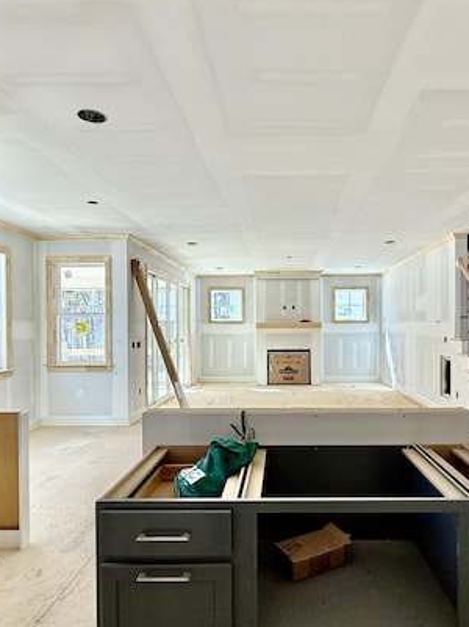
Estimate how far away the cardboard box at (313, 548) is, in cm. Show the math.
Opposite edges: (286, 561), (350, 537)
Physical size ≈ 22.6 cm
Apparent size = √((350 − 286)² + (561 − 537)²) = 68 px
Focal length ≈ 470 px
Distance = focal length × physical size / apparent size = 470 × 22.6 / 68 = 156.2 cm
